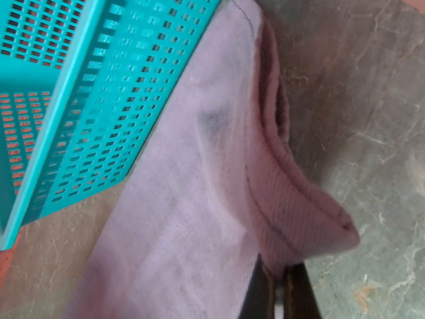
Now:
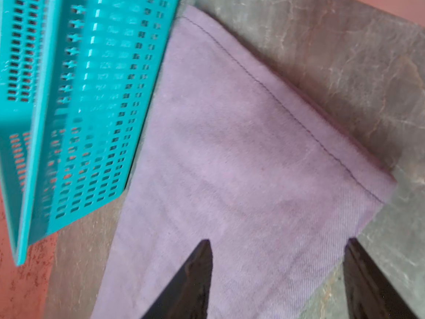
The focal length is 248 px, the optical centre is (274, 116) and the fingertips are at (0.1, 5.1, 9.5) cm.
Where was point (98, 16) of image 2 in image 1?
out of view
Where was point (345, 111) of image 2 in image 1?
out of view
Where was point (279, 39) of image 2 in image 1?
[354, 58]
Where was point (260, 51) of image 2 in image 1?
[326, 65]
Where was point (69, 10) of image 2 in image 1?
out of view
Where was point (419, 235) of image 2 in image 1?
out of view
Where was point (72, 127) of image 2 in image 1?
[92, 106]
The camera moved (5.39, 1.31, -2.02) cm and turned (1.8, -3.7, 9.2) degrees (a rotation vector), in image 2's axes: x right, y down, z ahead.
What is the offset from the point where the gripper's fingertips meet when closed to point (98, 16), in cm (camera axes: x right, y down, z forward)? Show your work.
Same point in image 1: out of view, so can't triangulate
Estimated depth ≈ 19.7 cm
Right of the camera ≈ -14.0 cm
Down from the camera ≈ -7.4 cm
From the fingertips = (right, down, depth) − fingertips = (-14.0, -7.4, 19.7) − (0.1, 5.1, 9.5) = (-14.1, -12.5, 10.2) cm
Between the fingers? no
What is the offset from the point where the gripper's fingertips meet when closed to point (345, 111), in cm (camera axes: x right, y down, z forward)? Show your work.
Same point in image 1: out of view, so can't triangulate
Estimated depth ≈ 15.2 cm
Right of the camera = (x − centre x) × depth ÷ focal length = (345 − 274) × 15.2 ÷ 248 = 4.4 cm
Down from the camera = (y − centre y) × depth ÷ focal length = (111 − 116) × 15.2 ÷ 248 = -0.3 cm
From the fingertips = (right, down, depth) − fingertips = (4.4, -0.3, 15.2) − (0.1, 5.1, 9.5) = (4.3, -5.4, 5.7) cm
Between the fingers? no
